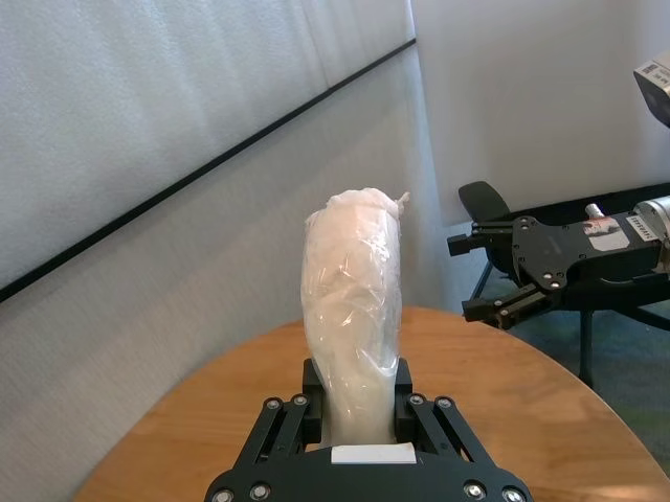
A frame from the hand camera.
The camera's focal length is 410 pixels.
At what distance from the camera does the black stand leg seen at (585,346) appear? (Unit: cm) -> 124.5
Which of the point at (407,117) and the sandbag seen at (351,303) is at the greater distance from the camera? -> point at (407,117)
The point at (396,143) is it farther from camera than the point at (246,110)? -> Yes.
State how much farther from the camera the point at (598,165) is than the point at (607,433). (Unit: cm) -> 67.5
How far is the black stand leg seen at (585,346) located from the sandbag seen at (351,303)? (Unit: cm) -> 135.7
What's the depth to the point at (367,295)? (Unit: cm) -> 16.2
